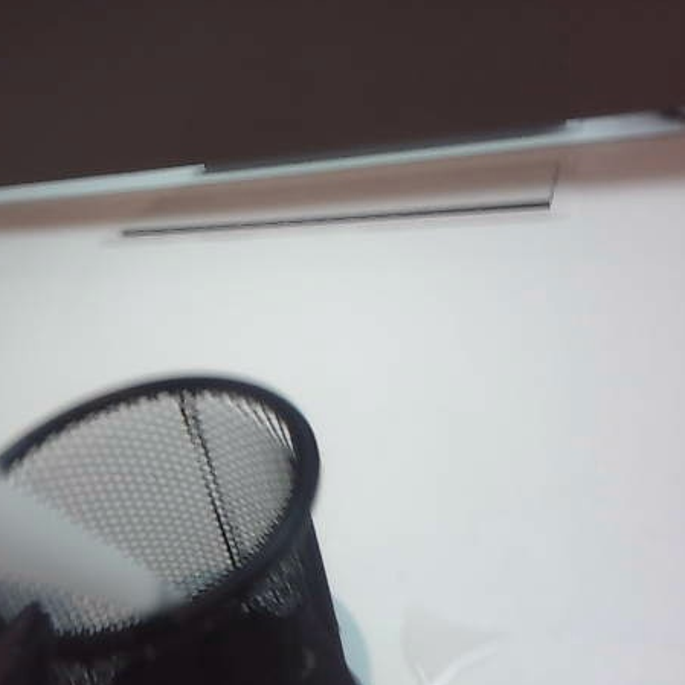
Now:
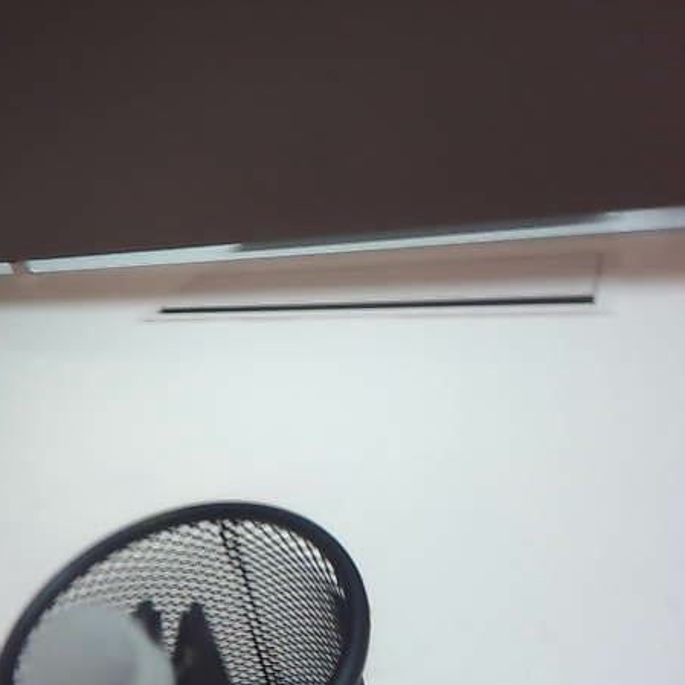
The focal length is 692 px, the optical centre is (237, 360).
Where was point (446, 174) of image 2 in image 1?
[408, 86]
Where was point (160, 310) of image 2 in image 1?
[123, 233]
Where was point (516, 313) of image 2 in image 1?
[474, 220]
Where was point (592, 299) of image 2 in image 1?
[550, 204]
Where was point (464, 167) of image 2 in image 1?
[426, 77]
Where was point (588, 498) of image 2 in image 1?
[535, 380]
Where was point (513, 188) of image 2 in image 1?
[474, 99]
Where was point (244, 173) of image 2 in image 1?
[204, 89]
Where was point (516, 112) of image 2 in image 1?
[477, 18]
